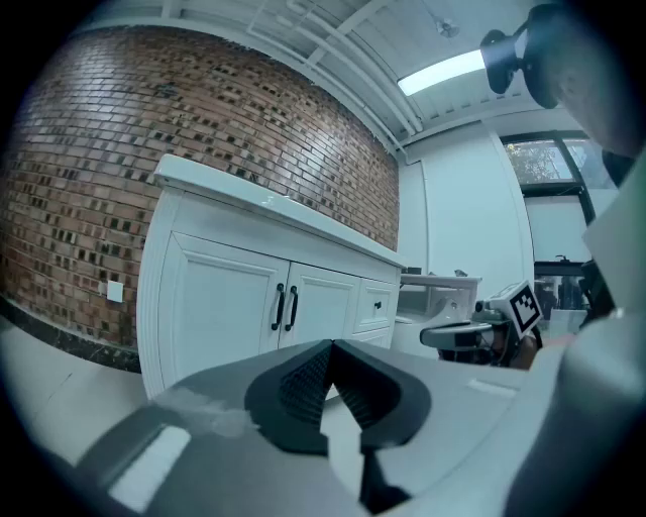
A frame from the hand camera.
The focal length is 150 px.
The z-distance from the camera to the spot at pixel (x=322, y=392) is seventy-nine millimetres.
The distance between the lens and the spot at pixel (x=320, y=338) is four hundred sixty-three millimetres.
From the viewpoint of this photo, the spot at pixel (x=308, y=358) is seventy-one millimetres away.
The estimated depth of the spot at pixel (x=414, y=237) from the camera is one thousand five hundred eleven millimetres.
